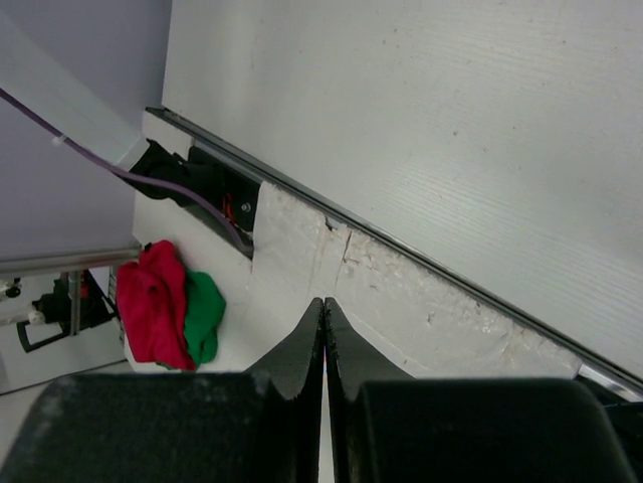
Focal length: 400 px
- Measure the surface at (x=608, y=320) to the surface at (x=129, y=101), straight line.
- Roughly 80cm in a straight line.
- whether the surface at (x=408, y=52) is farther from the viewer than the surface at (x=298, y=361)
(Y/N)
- Y.
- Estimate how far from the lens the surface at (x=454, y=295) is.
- It's about 36cm away.
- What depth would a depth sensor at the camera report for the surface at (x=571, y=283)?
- Its depth is about 30cm.
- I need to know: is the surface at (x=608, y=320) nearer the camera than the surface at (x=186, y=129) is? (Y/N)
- Y.
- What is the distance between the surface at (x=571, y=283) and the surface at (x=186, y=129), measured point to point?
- About 60cm, straight-line.
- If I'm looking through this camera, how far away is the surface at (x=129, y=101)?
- 73cm.
